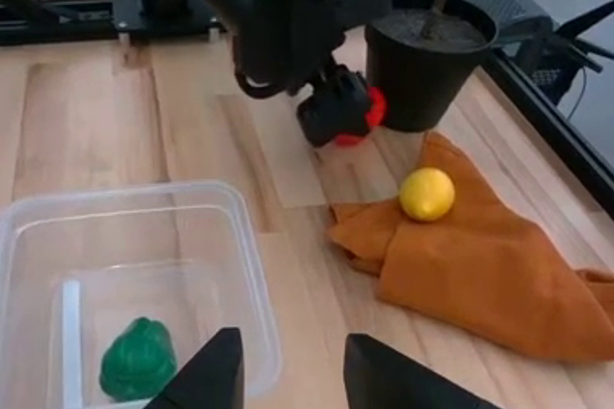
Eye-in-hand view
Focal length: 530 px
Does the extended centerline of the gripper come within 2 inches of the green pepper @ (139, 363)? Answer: Nope
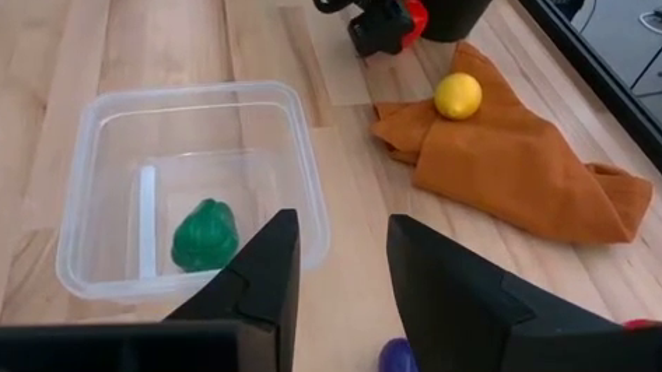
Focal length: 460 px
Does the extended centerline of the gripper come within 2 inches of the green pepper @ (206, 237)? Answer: Nope
